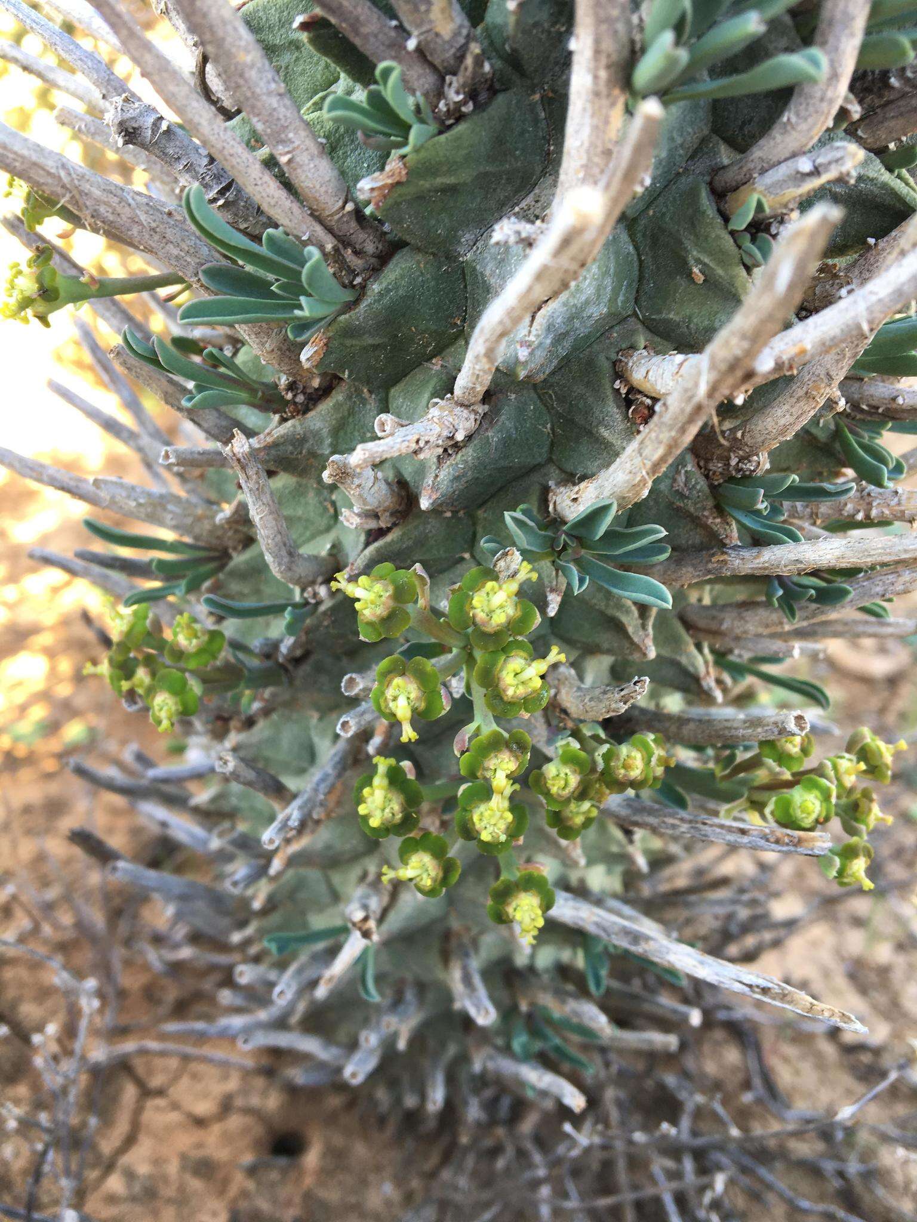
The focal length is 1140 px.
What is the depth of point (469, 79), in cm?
15.4
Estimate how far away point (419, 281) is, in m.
0.17
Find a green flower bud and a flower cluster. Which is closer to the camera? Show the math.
Green flower bud: pixel (493, 606), depth ~ 16.0 cm
Flower cluster: pixel (158, 661), depth ~ 20.7 cm
Depths: 16.0 < 20.7
Answer: green flower bud
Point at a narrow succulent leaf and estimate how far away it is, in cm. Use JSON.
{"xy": [759, 77], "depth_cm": 14.0}
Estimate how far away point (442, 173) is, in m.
0.16
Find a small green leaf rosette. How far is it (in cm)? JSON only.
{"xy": [385, 114], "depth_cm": 15.3}
